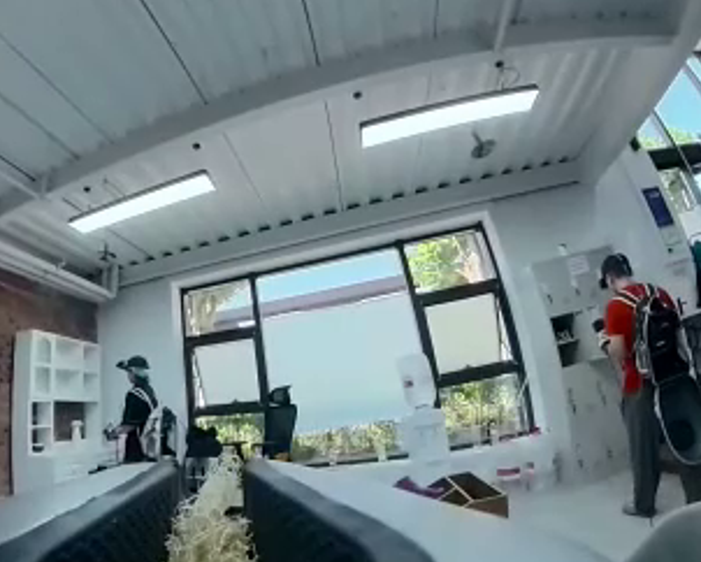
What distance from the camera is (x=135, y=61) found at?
4.937 ft

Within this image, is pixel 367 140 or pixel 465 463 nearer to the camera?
pixel 367 140

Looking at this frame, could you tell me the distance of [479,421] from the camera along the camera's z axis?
3.582 m

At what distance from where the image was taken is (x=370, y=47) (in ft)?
6.544

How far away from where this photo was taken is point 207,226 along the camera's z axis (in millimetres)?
3403

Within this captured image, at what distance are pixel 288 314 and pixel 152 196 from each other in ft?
7.054

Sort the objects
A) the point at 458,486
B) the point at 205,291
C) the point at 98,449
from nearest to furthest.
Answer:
the point at 458,486
the point at 98,449
the point at 205,291

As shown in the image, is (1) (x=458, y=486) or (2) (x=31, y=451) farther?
(2) (x=31, y=451)

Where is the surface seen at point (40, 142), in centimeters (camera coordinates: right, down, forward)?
(-200.6, -100.6, 166.0)

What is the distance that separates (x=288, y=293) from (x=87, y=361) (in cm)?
244.3

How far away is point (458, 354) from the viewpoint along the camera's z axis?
3.784m

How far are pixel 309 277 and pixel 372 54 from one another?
8.148 ft

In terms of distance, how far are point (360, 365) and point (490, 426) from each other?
4.616 feet

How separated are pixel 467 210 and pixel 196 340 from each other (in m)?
3.363

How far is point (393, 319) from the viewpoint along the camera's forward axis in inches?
151.75

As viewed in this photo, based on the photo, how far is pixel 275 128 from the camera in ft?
7.896

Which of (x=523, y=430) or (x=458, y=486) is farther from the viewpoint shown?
(x=523, y=430)

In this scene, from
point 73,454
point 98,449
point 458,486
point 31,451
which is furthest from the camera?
point 98,449

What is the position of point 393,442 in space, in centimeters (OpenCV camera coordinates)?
(49.9, 160.5, 351.9)

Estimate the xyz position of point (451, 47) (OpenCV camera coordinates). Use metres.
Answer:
(0.682, -1.356, 1.992)

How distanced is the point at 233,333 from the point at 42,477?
247.2 centimetres

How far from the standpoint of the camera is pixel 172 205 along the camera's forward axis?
9.425 feet

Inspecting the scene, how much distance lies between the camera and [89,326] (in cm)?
344.9
